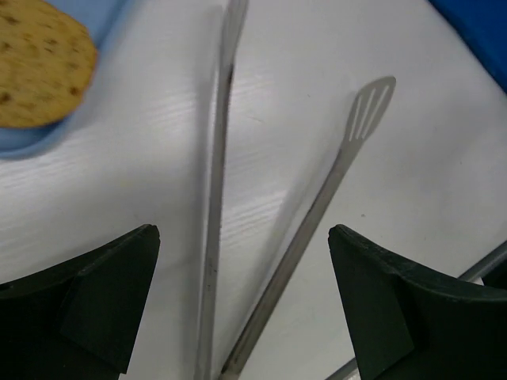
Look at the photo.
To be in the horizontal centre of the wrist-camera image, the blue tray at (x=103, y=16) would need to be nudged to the right.
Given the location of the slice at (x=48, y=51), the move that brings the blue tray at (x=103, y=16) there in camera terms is 1.0 cm to the left, 3.4 cm down and 3.0 cm back.
